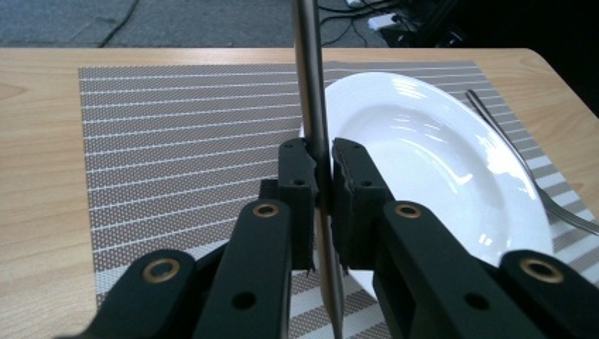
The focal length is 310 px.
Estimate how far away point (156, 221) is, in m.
0.186
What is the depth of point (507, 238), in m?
0.234
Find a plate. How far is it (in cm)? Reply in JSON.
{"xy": [438, 156], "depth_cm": 27.7}
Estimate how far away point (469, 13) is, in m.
1.365
